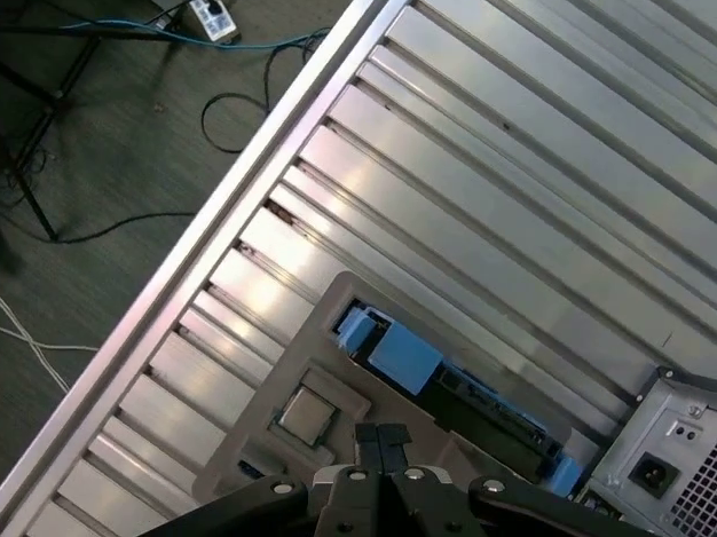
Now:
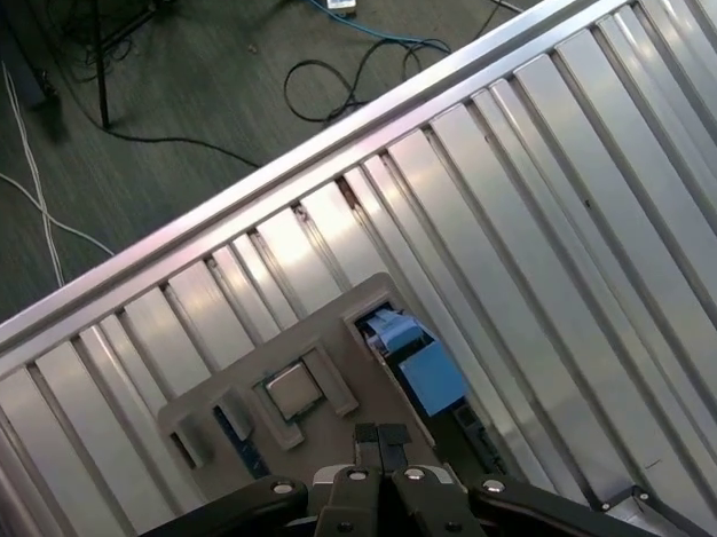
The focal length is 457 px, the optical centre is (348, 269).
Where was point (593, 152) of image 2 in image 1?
[491, 78]
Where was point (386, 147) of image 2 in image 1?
[298, 154]
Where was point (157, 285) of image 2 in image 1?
[142, 372]
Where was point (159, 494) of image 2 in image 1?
out of view
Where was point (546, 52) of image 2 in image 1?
[408, 3]
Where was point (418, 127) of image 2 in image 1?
[319, 123]
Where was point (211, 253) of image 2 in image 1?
[178, 321]
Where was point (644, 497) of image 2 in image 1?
[669, 375]
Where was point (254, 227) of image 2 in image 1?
[208, 280]
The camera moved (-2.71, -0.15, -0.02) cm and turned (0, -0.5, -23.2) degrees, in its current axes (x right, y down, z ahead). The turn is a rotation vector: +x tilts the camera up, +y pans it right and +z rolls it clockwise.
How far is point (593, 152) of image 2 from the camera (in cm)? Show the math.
In image 1: (491, 78)
Lens distortion: small
Corrected for the turn = (491, 78) rotated by (0, 0.5, 23.2) degrees = (559, 150)
Parallax in x = 559 - 593 = -34 px
Pixels from centre = 559 - 348 = 211 px
Depth = (focal length * move right - pixels from centre * move ahead) / parallax = (457 * (-2.71) - 211 * (-0.02)) / (-34) = (-1238.47 - (-4.22)) / (-34) = -1234.25 / (-34) = 36.3 cm
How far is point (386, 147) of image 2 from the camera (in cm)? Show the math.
In image 1: (298, 154)
Lens distortion: small
Corrected for the turn = (298, 154) rotated by (0, 0.5, 23.2) degrees = (351, 144)
Parallax in x = 351 - 386 = -35 px
Pixels from centre = 351 - 348 = 3 px
Depth = (focal length * move right - pixels from centre * move ahead) / parallax = (457 * (-2.71) - 3 * (-0.02)) / (-35) = (-1238.47 - (-0.06)) / (-35) = -1238.41 / (-35) = 35.4 cm
